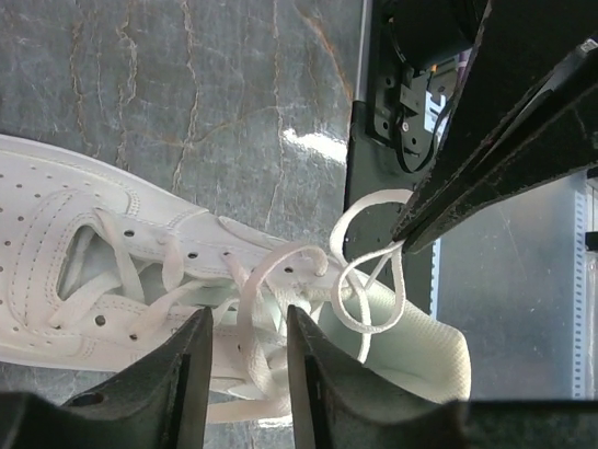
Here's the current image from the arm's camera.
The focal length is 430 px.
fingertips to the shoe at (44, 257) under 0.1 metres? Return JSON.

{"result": true}

